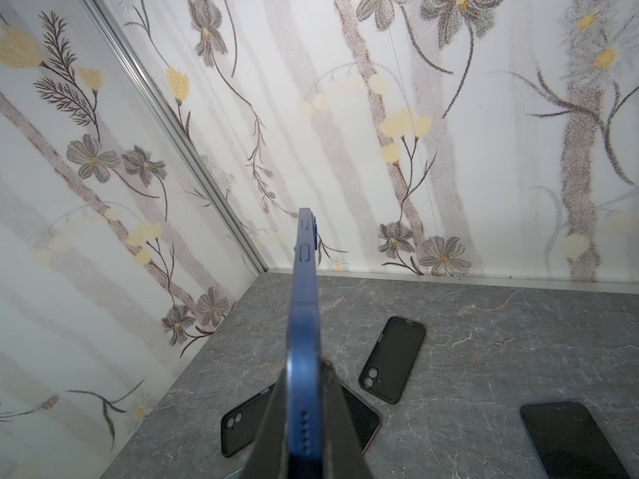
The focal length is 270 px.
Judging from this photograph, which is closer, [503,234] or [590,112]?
[590,112]

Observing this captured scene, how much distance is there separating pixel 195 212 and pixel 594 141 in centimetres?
85.5

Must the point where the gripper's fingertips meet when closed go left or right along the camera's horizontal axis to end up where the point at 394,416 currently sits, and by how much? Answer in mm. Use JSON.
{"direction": "right", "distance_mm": 120}

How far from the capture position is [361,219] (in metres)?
0.65

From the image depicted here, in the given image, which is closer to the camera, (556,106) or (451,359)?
(556,106)

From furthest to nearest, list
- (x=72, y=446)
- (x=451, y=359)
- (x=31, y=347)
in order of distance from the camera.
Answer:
(x=72, y=446) > (x=31, y=347) > (x=451, y=359)

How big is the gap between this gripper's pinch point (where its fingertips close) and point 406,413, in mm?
413

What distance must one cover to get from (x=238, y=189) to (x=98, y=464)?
689mm

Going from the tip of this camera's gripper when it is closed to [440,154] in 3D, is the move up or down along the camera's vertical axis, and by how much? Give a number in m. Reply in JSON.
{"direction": "up", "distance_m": 0.190}

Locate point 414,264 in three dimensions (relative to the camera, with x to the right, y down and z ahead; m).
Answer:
(0.222, 0.053, 0.652)

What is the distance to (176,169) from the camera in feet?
2.45

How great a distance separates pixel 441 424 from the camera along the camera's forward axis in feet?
1.32

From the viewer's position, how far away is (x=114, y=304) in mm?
629

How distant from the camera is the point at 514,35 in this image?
35.9 centimetres

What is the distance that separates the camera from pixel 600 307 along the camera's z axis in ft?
1.42

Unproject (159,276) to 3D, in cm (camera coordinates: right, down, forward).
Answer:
(-43.1, 9.3, 71.1)

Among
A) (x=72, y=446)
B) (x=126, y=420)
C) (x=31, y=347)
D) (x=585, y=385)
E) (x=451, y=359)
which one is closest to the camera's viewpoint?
(x=585, y=385)

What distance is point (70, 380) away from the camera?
22.17 inches

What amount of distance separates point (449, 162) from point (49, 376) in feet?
2.89

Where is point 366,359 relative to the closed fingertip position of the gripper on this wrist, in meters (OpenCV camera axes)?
(0.093, 0.164, 0.431)

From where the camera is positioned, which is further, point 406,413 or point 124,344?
point 124,344

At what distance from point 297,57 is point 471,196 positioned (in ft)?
1.32

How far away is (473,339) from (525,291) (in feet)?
0.43

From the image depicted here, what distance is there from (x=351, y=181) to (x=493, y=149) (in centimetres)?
26.2

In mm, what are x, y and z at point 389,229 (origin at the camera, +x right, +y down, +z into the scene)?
(159, -23, 633)

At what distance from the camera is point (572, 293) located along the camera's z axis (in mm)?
466

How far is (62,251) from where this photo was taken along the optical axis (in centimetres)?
55.5
